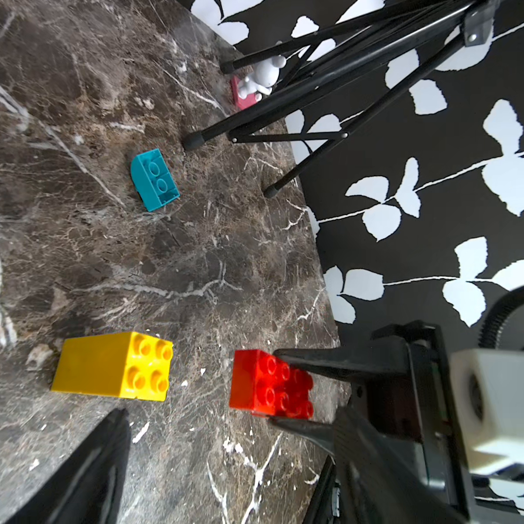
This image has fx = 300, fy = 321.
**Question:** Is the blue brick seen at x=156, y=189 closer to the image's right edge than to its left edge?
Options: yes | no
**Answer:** no

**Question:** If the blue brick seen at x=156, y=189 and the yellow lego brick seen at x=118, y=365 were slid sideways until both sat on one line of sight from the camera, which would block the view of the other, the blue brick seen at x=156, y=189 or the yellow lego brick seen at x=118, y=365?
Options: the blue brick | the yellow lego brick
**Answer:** the yellow lego brick

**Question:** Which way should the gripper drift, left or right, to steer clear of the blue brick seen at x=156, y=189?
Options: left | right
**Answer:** right

